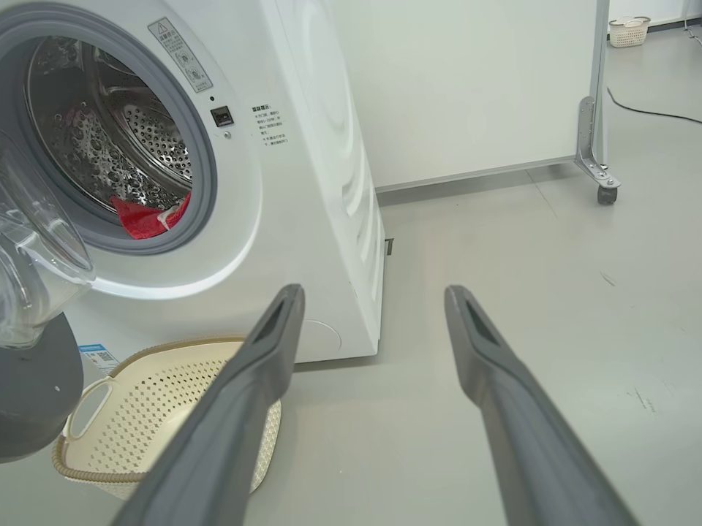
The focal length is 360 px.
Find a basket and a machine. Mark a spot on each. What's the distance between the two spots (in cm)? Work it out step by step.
Basket: at (104, 455), depth ≈ 54.6 cm
Machine: at (170, 104), depth ≈ 42.7 cm
Difference in the image plane ≈ 50.3 cm
Depth difference = 54.6 - 42.7 = 11.9 cm
Total distance = sqrt(difference in the image plane^2 + depth difference^2) = sqrt(50.3^2 + 11.9^2) = 51.7 cm
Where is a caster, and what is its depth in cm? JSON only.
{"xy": [605, 192], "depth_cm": 91.5}
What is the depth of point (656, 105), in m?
1.383
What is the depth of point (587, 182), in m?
1.049
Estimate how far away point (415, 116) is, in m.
0.978
